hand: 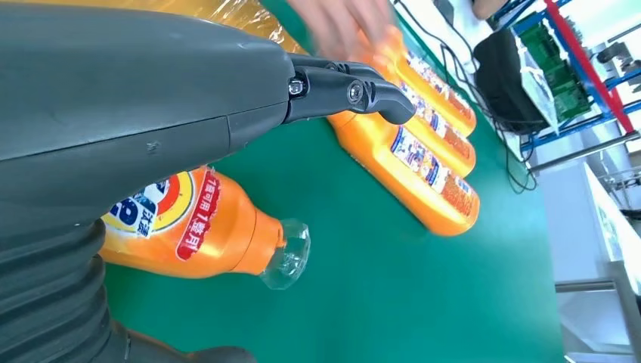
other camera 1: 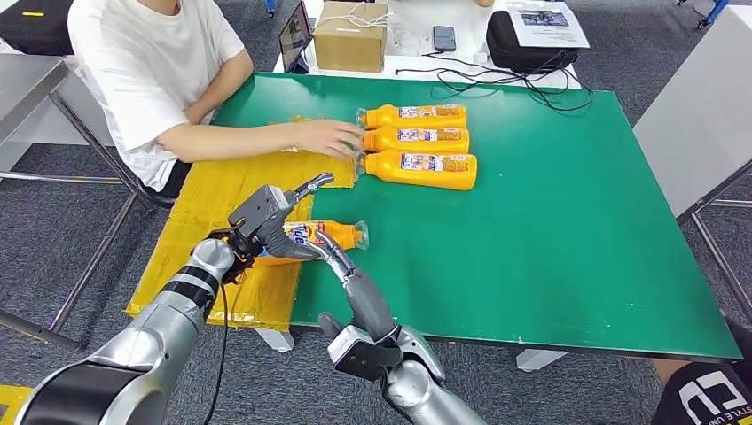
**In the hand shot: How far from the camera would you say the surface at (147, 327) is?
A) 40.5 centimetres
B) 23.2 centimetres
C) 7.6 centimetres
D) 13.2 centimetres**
B

